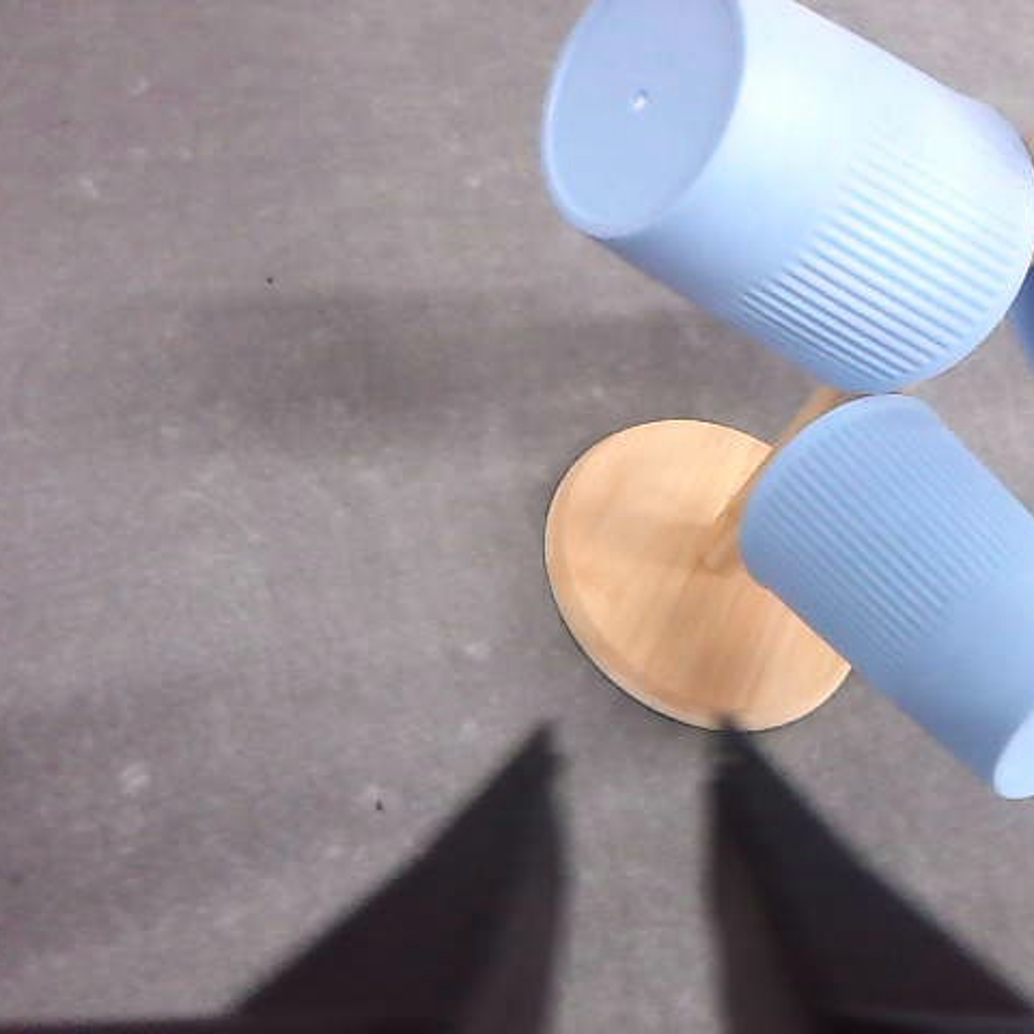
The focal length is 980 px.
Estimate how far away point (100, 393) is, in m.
0.394
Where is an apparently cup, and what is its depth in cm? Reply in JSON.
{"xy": [793, 177], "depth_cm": 19.9}
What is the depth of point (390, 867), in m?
0.337
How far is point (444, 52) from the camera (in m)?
0.574
